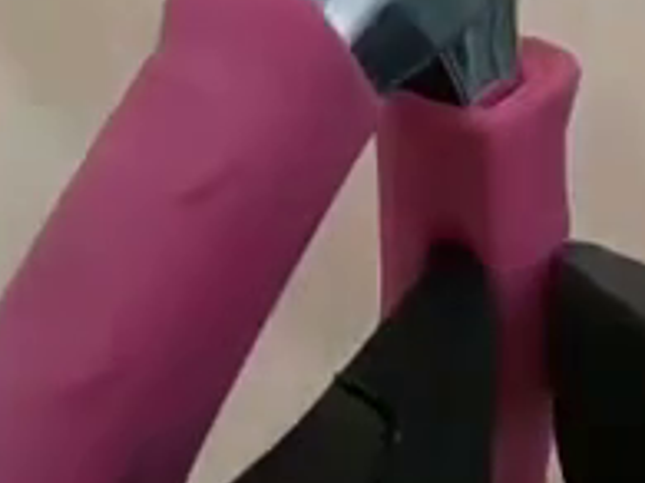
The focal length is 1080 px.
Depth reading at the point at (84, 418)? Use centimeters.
7.6 cm

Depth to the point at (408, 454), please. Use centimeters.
6.6 cm

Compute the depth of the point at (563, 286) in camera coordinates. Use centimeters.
9.5 cm

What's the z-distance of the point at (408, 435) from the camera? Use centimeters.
6.8 cm

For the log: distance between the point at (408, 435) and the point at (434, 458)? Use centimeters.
0.3 cm

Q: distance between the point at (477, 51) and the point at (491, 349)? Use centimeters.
2.6 cm

